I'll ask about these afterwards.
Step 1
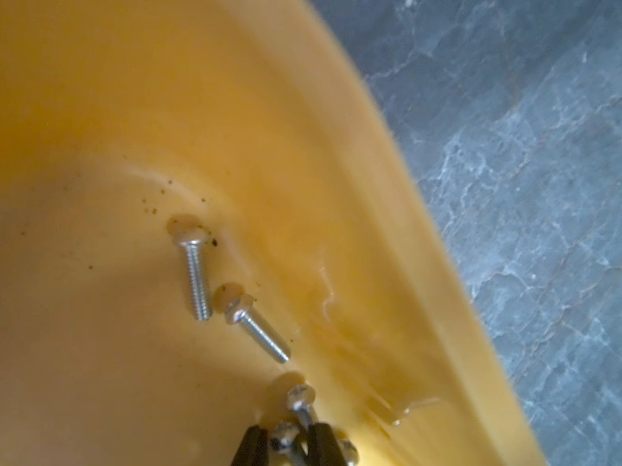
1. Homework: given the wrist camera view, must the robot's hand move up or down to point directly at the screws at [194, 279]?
up
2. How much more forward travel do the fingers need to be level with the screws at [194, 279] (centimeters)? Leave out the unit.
1.4
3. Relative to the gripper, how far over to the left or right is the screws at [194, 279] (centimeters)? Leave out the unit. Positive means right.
-2.4
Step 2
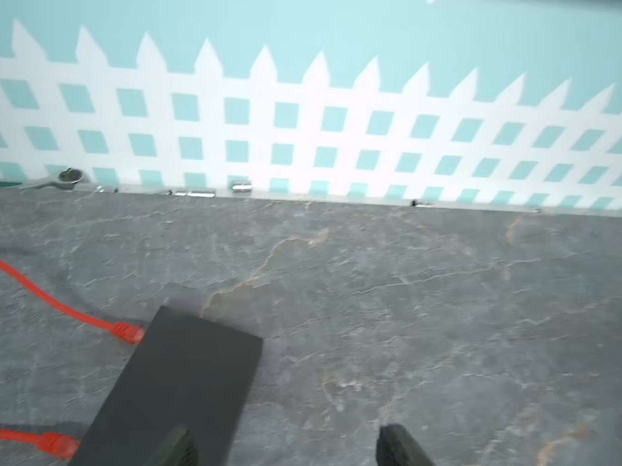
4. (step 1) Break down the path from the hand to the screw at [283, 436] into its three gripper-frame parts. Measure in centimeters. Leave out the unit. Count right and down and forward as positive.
0.1, -0.3, 0.1
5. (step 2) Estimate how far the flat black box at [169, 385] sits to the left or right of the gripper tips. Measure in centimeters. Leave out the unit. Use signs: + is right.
-8.7
